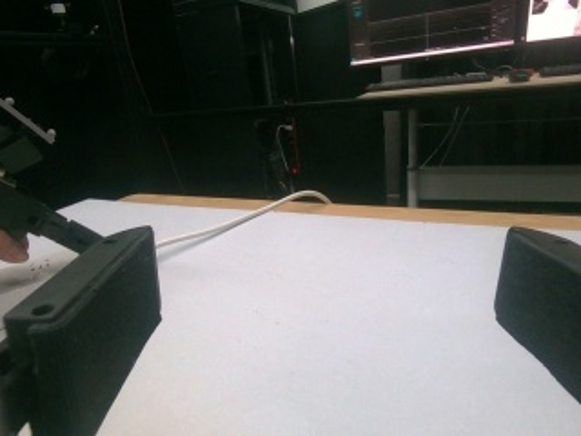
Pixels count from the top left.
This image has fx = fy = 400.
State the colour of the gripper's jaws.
The gripper's jaws are black.
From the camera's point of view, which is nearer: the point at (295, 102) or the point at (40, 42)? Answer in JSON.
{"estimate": "point at (40, 42)"}
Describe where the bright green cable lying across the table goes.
The cable is white, not green.
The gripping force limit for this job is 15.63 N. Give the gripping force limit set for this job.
The gripping force limit is 15.63 N.
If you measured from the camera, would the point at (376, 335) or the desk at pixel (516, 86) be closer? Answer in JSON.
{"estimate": "point at (376, 335)"}
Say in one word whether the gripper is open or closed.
Open
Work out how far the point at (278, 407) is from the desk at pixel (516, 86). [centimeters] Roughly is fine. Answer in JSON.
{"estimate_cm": 114}
